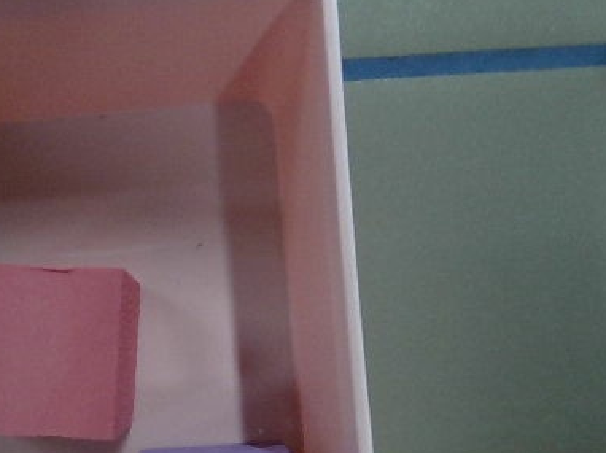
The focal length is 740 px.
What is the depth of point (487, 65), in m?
0.327
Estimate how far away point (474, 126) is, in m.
0.326
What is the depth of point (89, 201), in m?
0.324
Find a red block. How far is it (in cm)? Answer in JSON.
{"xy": [40, 339], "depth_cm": 26.0}
